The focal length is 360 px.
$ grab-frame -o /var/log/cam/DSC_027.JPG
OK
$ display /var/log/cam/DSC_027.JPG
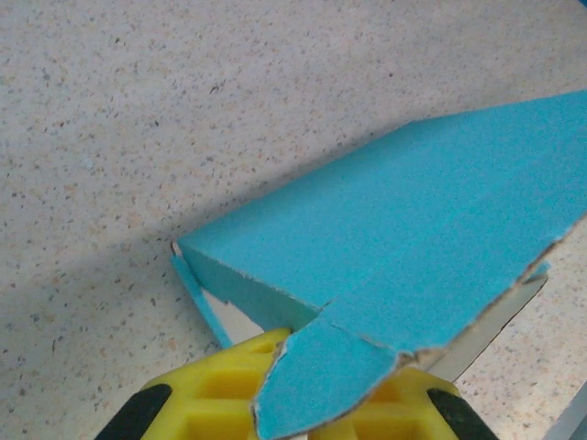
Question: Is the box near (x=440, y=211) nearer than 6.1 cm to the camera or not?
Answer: no

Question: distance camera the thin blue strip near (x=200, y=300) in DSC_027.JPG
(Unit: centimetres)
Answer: 17.7 cm

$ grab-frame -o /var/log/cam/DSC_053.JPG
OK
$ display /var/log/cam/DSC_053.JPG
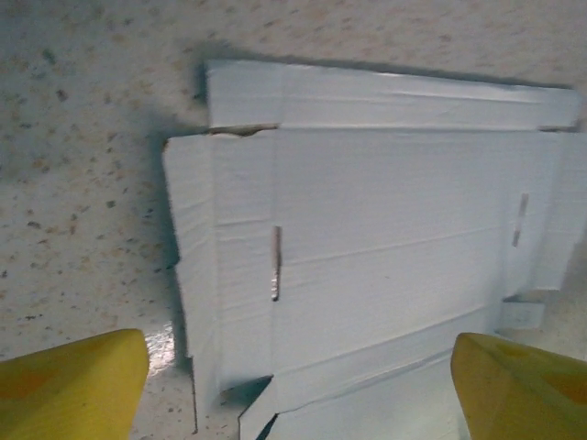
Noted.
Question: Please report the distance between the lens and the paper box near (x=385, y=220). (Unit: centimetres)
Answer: 20.0 cm

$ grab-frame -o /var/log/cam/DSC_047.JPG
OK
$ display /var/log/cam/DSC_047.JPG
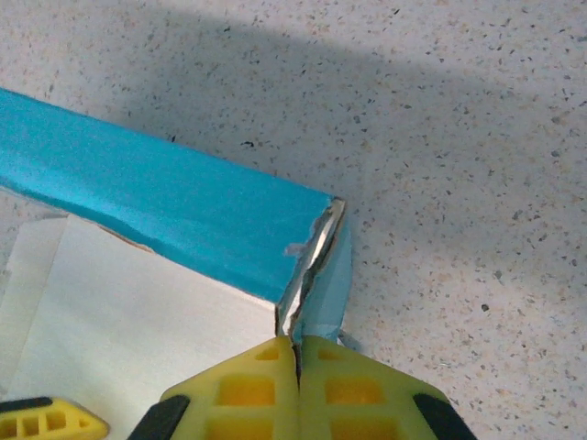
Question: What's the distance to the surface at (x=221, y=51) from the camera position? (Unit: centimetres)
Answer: 22.9 cm

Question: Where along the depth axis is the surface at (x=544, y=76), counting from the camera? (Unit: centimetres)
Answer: 18.4 cm

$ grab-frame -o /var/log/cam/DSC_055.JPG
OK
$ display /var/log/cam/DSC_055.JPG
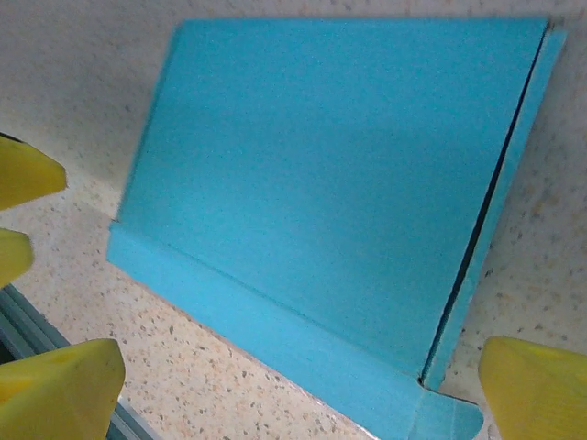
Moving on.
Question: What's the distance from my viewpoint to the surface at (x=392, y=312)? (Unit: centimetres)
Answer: 13.8 cm

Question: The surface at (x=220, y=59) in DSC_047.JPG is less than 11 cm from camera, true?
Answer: no

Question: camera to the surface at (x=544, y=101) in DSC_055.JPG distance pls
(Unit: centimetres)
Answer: 13.9 cm

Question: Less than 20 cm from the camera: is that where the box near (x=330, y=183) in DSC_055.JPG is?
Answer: yes

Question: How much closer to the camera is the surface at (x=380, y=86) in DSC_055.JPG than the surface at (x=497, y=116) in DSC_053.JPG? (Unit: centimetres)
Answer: 6.5 cm

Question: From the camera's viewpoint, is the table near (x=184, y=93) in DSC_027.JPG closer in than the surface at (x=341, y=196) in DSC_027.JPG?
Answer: no

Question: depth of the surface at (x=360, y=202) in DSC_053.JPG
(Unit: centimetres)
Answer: 18.9 cm

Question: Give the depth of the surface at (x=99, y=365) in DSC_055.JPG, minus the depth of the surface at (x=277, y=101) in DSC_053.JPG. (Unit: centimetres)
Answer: -6.9 cm

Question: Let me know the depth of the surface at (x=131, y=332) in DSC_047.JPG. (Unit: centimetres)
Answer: 22.7 cm

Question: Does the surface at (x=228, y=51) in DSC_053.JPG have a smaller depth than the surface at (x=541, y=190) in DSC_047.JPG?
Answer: yes

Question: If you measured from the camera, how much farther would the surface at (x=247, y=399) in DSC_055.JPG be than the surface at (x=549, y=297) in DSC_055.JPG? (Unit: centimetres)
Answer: 6.2 cm

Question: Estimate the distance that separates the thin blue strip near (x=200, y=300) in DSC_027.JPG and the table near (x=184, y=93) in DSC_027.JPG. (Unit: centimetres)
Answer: 15.3 cm

